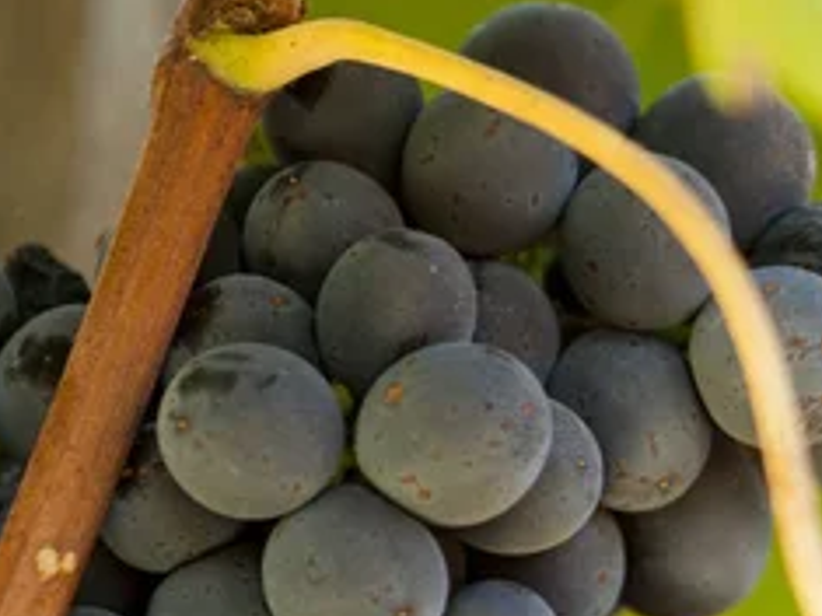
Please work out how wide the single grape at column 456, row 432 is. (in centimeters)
The estimated width of the single grape at column 456, row 432 is 1.5 cm.

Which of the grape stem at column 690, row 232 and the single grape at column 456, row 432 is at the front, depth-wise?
In the comparison between the grape stem at column 690, row 232 and the single grape at column 456, row 432, the closer to the camera is the grape stem.

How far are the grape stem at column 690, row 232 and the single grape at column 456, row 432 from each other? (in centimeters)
The vector from the grape stem at column 690, row 232 to the single grape at column 456, row 432 has a length of 4.5 cm.

